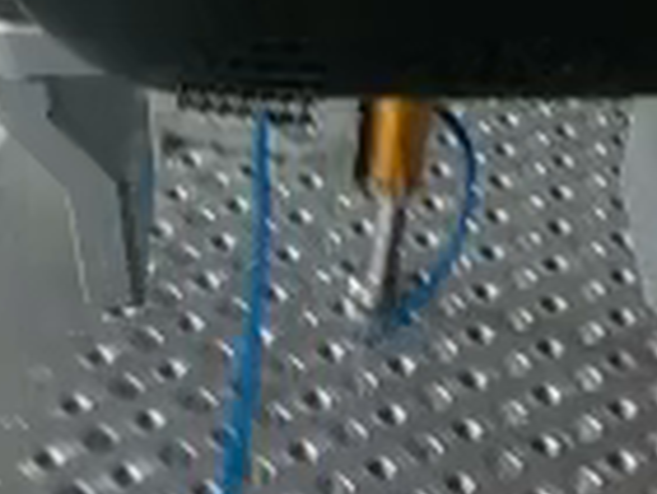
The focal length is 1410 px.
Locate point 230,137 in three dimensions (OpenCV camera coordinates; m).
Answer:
(-0.033, -0.037, 0.472)

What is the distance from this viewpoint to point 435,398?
0.386 metres

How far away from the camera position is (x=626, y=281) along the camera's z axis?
0.436 metres

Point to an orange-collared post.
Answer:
(393, 170)

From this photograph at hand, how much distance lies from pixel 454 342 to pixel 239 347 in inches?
2.41

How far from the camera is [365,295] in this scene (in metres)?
0.409

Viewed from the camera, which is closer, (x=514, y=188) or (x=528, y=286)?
(x=528, y=286)

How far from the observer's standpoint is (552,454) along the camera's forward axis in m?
0.369

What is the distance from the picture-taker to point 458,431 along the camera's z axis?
376mm

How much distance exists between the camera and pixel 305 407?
14.66 inches

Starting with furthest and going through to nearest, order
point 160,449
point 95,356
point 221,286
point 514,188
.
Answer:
point 514,188 → point 221,286 → point 95,356 → point 160,449

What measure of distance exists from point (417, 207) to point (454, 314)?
0.052m

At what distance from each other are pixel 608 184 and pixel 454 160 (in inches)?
2.03

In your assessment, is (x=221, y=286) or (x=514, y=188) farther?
(x=514, y=188)

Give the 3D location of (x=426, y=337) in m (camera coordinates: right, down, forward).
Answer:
(0.028, 0.026, 0.401)

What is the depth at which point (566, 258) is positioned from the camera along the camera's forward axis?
438mm

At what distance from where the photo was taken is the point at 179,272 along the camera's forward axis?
16.19 inches

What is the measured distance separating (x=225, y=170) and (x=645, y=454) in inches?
6.42
